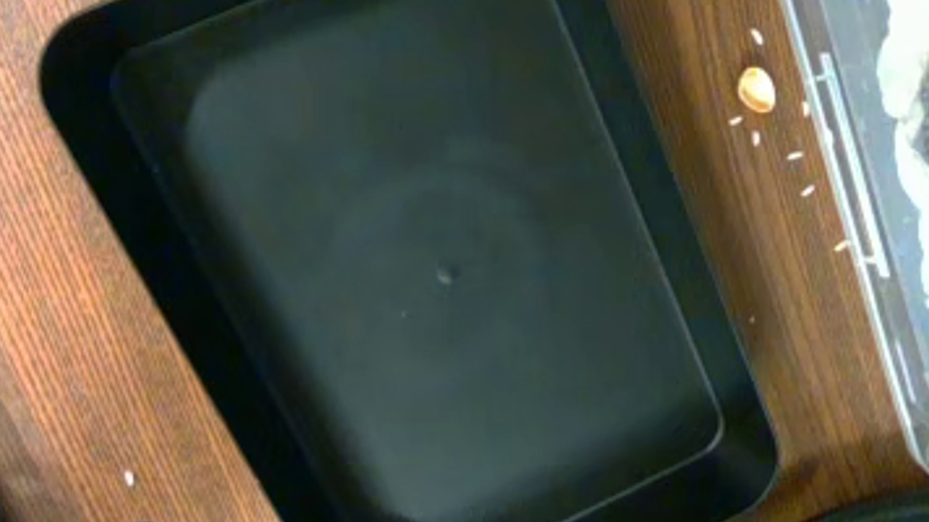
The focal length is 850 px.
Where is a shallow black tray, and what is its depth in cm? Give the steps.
Location: (348, 110)
Edge pixels: (193, 365), (670, 174)
Size in pixels = √((670 − 193)² + (365 − 174)²) = 514 px
True size ≈ 19.9 cm
Depth = focal length × true size ÷ size in pixels = 850 × 19.9 ÷ 514 = 32.9 cm
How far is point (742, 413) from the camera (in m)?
0.374
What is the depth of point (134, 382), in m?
0.327
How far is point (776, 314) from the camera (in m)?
0.384
